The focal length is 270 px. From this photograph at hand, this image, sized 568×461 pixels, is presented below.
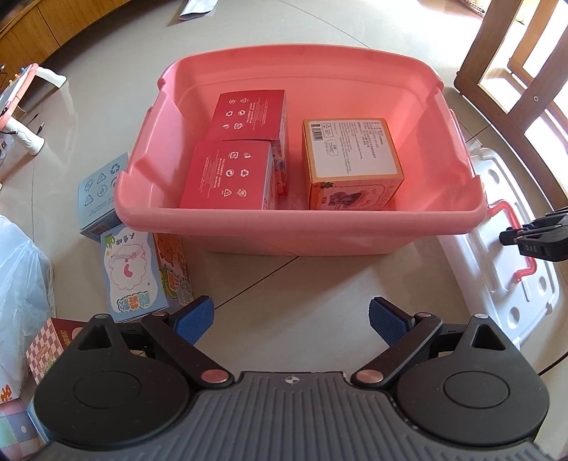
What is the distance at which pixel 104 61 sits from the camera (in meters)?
0.493

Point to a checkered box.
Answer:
[50,344]

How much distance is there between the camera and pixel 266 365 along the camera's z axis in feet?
0.883

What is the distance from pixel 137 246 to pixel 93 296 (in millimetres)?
165

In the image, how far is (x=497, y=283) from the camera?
0.269 meters

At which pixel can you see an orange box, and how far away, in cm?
(350, 160), 24.7 cm

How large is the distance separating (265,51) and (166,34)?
1.878ft

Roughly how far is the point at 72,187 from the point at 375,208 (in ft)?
1.666

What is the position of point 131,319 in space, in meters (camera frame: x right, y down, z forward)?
(-0.153, 0.080, 0.212)

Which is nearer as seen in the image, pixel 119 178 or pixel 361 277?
pixel 119 178

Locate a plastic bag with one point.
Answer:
(21, 280)

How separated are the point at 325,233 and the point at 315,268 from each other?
0.154 m

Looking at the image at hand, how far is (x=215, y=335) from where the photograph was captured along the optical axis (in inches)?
11.03

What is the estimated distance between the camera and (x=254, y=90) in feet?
0.791

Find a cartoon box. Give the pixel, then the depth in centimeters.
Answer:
[131,270], 22.3 centimeters

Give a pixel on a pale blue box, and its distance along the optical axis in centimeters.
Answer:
[101, 192], 23.6 centimeters

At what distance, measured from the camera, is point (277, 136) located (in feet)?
0.719

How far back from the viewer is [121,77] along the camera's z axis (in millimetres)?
449

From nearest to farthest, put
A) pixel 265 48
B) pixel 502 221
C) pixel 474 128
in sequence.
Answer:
pixel 265 48 → pixel 502 221 → pixel 474 128

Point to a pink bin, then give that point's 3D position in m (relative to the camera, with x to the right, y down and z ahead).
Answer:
(302, 227), at (0.007, -0.005, 0.150)

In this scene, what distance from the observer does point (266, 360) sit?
271 millimetres

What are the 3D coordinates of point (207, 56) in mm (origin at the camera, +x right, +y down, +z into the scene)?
(-84, -181, 211)

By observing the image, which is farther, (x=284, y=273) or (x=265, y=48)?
(x=284, y=273)
